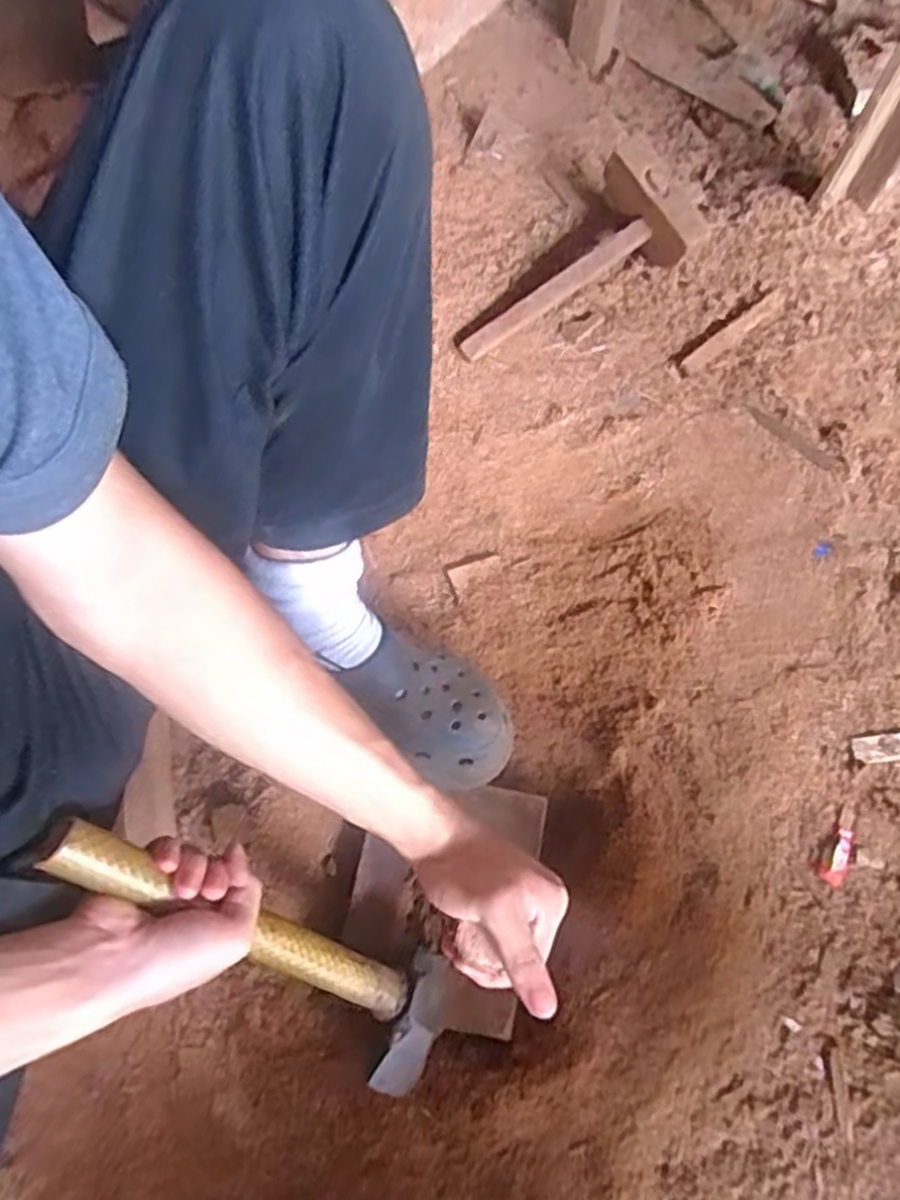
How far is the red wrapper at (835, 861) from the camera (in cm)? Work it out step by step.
Edge pixels: (849, 828), (830, 886)
Physical span across the view ~ 5.0 cm
Span in the image = sqrt((849 - 830)**2 + (886 - 828)**2) = 61 px
Focal length ~ 750 px
Depth = focal length * physical span / span in the image = 750 * 5.0 / 61 = 61.5 cm
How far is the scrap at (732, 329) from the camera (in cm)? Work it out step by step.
Edge pixels: (680, 373), (783, 295)
Physical span across the view ~ 13.5 cm
Span in the image = sqrt((783 - 680)**2 + (373 - 295)**2) = 129 px
Depth = focal length * physical span / span in the image = 750 * 13.5 / 129 = 78.5 cm
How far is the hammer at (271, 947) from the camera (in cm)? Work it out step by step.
Edge pixels: (67, 821), (427, 1058)
Physical span across the view ~ 25.6 cm
Span in the image = sqrt((427 - 67)**2 + (1058 - 821)**2) = 431 px
Depth = focal length * physical span / span in the image = 750 * 25.6 / 431 = 44.5 cm
